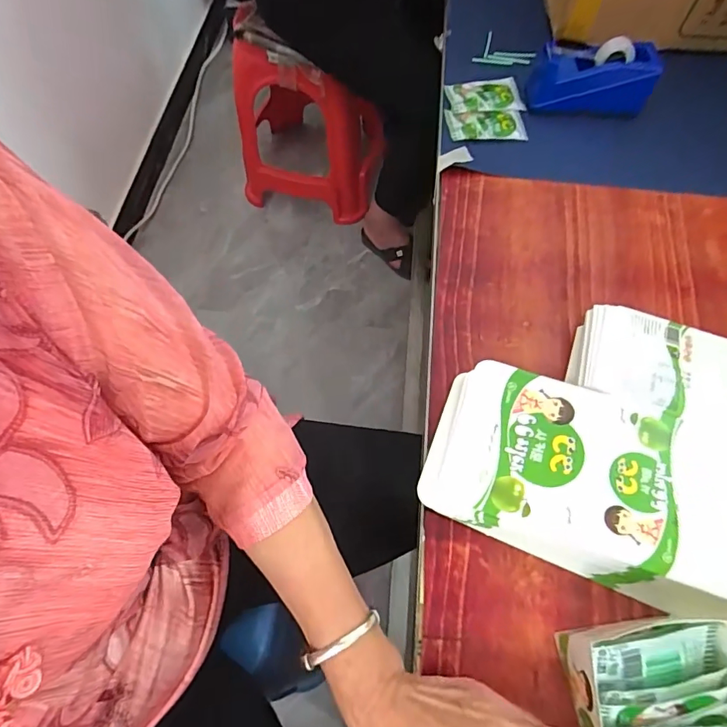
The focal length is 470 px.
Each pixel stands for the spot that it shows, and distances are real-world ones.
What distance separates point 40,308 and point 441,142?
0.566 meters

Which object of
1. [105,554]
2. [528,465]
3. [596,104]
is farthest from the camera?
[596,104]

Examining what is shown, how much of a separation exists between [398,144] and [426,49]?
0.228 m

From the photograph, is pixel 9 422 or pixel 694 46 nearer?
pixel 9 422

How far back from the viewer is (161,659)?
0.322m

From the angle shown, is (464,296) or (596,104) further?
(596,104)

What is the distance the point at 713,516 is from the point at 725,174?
70.7cm

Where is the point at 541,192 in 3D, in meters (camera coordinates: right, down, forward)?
(0.223, -0.215, 0.586)

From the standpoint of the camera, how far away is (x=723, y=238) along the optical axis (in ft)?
1.860

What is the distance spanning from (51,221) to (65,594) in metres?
0.149

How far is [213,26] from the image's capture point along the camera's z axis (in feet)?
4.751

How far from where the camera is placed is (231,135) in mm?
1693

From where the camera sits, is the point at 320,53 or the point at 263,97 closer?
the point at 320,53

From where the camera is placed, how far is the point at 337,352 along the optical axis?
115.7cm

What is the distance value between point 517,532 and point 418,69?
0.982 m

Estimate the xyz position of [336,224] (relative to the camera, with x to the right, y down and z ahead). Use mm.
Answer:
(-75, -391, 1322)

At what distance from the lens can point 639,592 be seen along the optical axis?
0.393 metres

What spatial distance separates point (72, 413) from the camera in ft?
0.621

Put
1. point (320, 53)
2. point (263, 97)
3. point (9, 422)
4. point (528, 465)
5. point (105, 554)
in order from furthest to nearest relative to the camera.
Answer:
point (263, 97)
point (320, 53)
point (528, 465)
point (105, 554)
point (9, 422)

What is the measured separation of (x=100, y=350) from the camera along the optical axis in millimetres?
197

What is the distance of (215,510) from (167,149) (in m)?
1.380

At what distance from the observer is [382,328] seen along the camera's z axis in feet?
3.870

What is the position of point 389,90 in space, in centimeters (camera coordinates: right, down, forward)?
(5.9, -61.9, 105.9)
